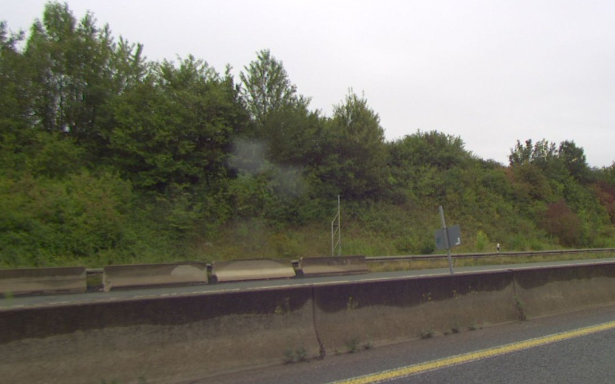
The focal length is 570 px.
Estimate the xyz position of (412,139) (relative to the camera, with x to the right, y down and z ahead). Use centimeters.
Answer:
(962, -461, 5149)

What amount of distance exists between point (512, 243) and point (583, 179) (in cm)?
2555

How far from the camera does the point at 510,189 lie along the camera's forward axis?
51.0 metres

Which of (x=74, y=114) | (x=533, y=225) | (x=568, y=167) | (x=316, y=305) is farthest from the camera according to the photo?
(x=568, y=167)

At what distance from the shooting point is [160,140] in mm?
31999

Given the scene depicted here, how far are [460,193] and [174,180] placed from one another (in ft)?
82.2

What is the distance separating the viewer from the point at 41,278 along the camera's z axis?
20950 mm

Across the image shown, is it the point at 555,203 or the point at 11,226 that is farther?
the point at 555,203

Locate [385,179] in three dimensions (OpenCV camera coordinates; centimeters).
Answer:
(610, -91, 4369)

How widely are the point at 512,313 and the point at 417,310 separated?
78.1 inches

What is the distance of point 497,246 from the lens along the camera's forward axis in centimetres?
4249

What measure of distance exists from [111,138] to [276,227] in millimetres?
10392

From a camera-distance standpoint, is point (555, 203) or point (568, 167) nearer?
point (555, 203)

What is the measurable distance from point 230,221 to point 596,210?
42612 millimetres

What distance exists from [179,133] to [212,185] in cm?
372

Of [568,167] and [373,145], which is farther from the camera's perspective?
[568,167]

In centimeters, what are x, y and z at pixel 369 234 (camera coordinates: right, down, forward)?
(423, 276, 3821)

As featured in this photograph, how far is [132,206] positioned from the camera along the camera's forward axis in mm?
30725

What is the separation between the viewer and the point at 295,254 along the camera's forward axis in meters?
33.0

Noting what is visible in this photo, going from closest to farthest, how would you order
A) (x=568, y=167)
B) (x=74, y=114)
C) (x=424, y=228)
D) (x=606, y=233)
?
(x=74, y=114)
(x=424, y=228)
(x=606, y=233)
(x=568, y=167)

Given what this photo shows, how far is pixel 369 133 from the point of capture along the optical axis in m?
42.5

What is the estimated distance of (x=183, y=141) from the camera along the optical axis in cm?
3255

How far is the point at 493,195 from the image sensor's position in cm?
4964
